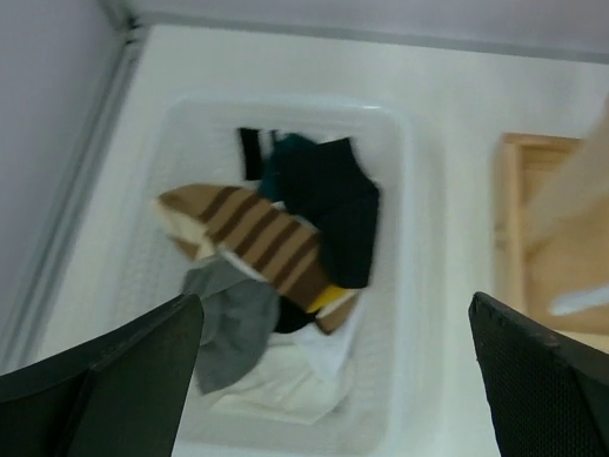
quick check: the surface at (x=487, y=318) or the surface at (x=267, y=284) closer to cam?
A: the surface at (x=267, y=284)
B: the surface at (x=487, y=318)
B

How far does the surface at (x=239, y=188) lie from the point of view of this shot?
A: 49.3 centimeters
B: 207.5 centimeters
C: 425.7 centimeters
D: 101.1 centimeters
A

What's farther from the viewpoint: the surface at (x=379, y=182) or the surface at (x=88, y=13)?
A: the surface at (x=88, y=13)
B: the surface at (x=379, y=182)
A

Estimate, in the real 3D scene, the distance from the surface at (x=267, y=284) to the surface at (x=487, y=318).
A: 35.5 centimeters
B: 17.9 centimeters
A

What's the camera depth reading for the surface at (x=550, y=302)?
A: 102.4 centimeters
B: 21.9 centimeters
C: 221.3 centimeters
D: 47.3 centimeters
D

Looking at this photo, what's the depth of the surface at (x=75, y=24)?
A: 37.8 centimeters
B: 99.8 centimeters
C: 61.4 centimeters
C

